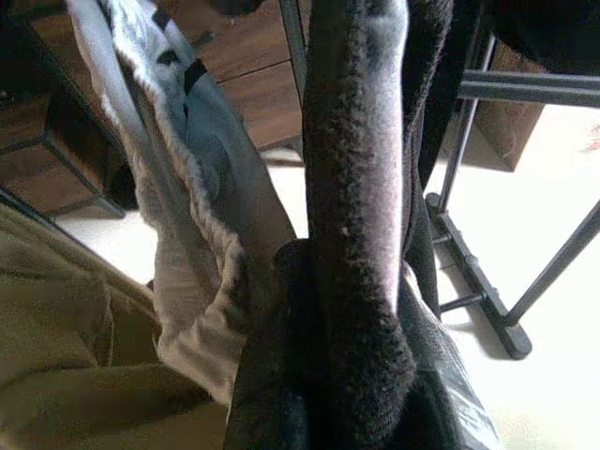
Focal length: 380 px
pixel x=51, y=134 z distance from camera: 80.5cm
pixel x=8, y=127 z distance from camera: 81.3cm
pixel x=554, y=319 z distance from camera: 73.7cm
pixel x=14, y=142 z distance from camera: 79.0cm
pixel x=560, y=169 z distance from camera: 91.4cm
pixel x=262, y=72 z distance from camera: 68.1cm
